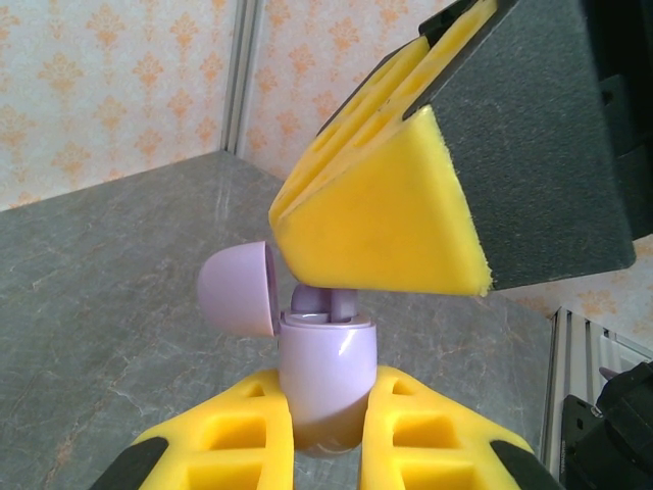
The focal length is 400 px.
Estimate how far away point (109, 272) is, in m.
0.487
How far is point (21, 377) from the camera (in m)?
0.356
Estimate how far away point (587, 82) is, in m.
0.065
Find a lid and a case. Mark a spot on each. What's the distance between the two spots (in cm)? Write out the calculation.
Lid: pixel (237, 291), depth ≈ 7.8 cm
Case: pixel (324, 369), depth ≈ 7.3 cm
Gap in the image plane ≈ 2.2 cm
Depth gap = 7.8 - 7.3 = 0.5 cm
Distance = √(gap in the image plane² + depth gap²) = √(2.2² + 0.5²) = 2.3 cm
